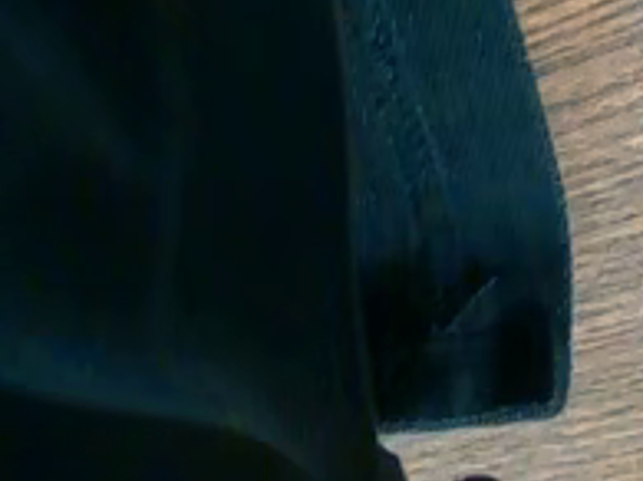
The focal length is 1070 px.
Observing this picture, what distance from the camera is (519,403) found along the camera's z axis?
0.477 feet

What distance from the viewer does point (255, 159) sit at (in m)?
0.138

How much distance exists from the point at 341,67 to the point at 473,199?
0.92 inches

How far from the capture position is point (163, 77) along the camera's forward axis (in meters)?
0.137

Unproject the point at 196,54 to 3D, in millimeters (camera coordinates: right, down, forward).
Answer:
(-15, -23, 134)

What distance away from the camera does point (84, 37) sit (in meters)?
0.137

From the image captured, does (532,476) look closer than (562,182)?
No

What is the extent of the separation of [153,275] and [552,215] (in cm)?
5.5

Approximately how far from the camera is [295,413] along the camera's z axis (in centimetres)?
15.3

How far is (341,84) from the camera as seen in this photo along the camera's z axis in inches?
5.13

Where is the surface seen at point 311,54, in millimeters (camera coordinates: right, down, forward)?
(-1, -23, 130)

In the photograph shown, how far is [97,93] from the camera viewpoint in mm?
140

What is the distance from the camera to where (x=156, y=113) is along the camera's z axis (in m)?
0.139

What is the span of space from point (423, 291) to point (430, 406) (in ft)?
0.057

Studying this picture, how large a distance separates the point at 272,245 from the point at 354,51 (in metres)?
0.030

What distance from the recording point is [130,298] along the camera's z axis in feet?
0.503

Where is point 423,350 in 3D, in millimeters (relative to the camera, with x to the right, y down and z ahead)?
(14, 14, 144)

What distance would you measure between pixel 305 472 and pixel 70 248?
4.6cm

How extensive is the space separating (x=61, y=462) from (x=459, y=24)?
9.5 centimetres
